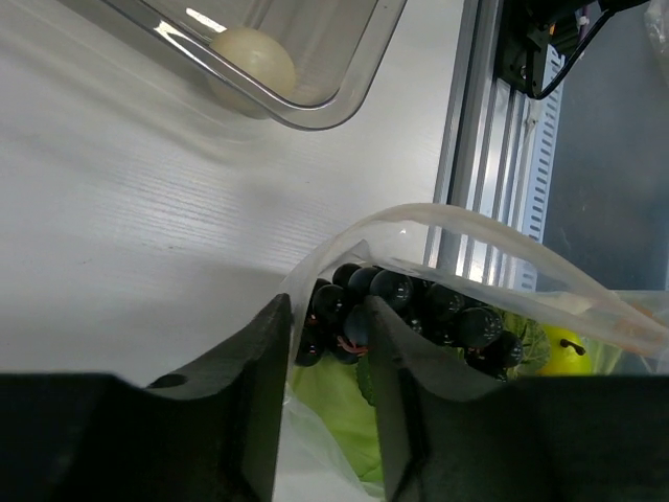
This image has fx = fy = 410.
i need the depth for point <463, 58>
About 0.400 meters
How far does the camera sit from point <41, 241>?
About 0.229 meters
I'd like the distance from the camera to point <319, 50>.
About 0.317 meters
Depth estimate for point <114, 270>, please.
About 0.248 meters
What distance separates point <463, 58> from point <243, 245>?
About 0.291 meters
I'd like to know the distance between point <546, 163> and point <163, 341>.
About 0.435 meters
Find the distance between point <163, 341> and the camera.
About 0.262 meters
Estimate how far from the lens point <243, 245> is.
About 0.288 meters
